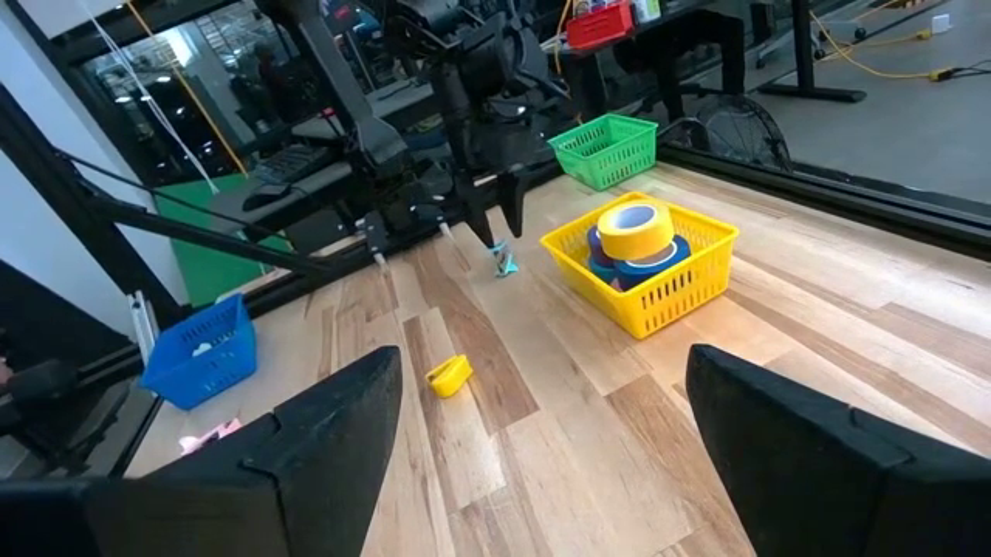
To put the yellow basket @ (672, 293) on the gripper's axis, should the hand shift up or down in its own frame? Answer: Down
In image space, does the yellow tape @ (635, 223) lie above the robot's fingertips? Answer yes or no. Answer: Yes
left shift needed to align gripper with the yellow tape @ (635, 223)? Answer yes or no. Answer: No
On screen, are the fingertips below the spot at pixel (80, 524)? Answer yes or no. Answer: No
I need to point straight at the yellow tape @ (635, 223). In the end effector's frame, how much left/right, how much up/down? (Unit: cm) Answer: Right: 10.1 centimetres, down: 5.0 centimetres
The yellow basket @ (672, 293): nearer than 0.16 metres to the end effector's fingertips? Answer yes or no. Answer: No
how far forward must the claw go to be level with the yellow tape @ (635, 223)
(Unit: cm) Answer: 32.1 centimetres
